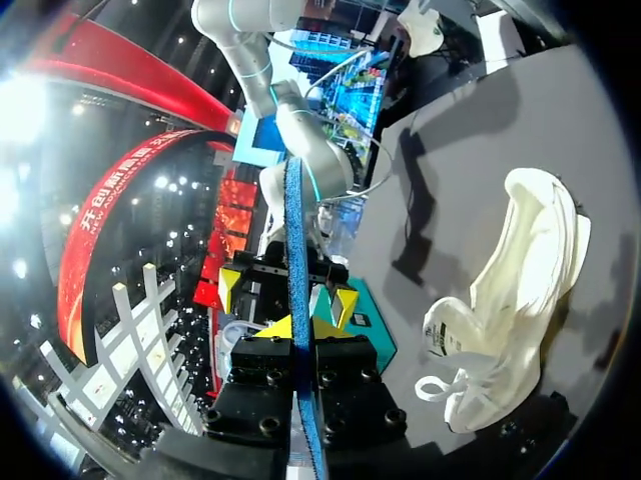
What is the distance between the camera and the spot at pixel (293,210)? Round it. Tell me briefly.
The camera is 0.1 metres from the spot at pixel (293,210).
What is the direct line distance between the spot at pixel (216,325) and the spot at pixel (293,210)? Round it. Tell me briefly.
They're about 8.3 metres apart.
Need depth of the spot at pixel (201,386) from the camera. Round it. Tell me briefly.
Depth: 5.5 metres.
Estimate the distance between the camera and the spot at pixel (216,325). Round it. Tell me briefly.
Depth: 6.8 metres.
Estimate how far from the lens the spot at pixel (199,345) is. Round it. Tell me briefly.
Its depth is about 6.3 metres.
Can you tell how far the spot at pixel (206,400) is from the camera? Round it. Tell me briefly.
5.4 metres.
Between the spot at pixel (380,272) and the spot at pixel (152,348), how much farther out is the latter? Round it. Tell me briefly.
3.1 metres farther.
